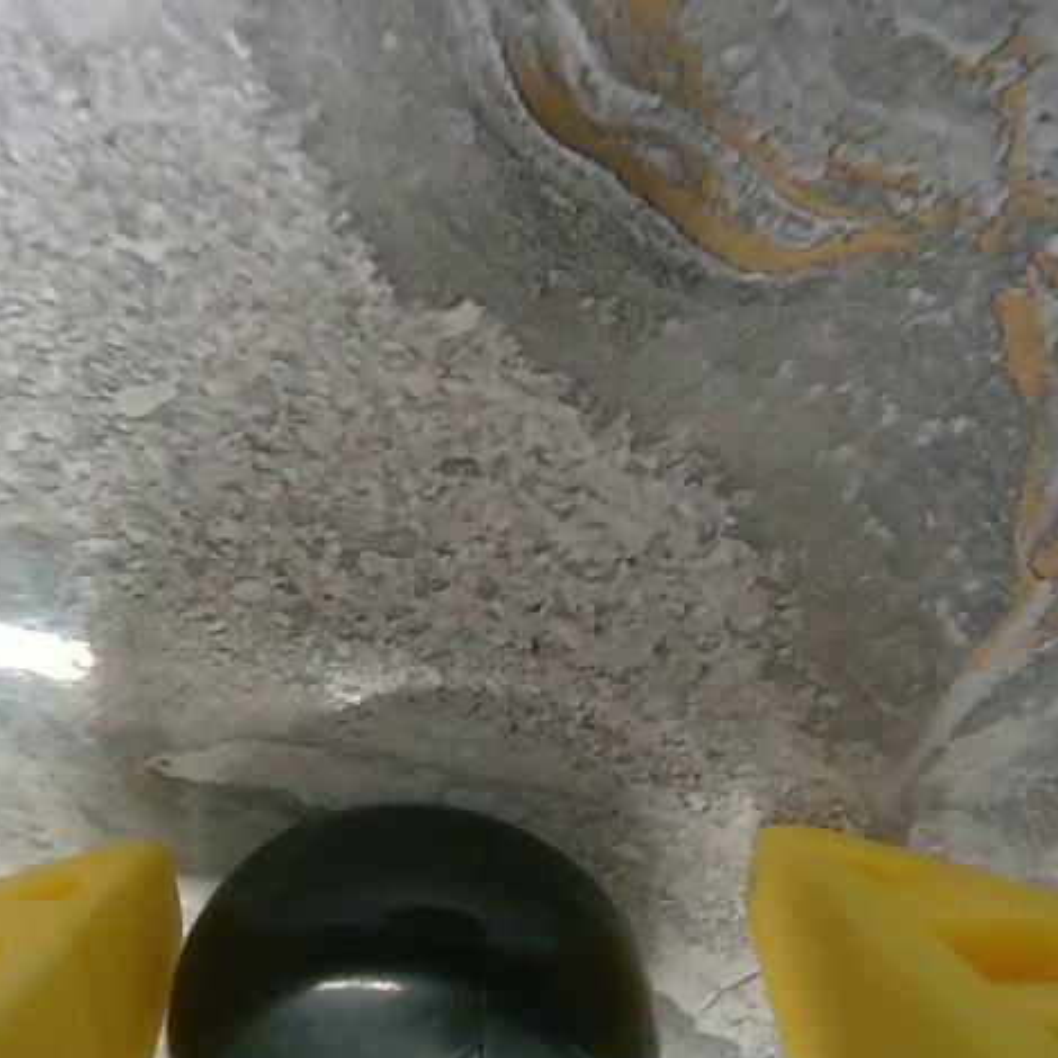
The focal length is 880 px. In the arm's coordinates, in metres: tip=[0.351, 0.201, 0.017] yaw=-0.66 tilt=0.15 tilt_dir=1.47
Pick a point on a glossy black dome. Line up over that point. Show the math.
Glossy black dome: at (410, 969)
Spot straight below the gripper: (463, 874)
Offset right in the image ≈ -0.003 m
Offset up in the image ≈ 0.005 m (measured parallel to the ground, though from here the point appears below the landing spot)
Image right, in the arm's axes = (cos(yaw), sin(yaw)) = (cos(-0.66), sin(-0.66)) = (0.790, -0.613)
Image up, in the arm's axes = (-sin(yaw), cos(yaw)) = (0.613, 0.790)
Move = offset right · image right + offset up · image up = -0.003 · (0.790, -0.613) + 0.005 · (0.613, 0.790) = (0.001, 0.006) m
Target = tip + move = (0.351, 0.201) + (0.001, 0.006) = (0.352, 0.207) m
Length of the move = √(0.001² + 0.006²) = 0.006 m
Lined up before moving (within 0.02 m)? 0.006 < 0.02, so yes
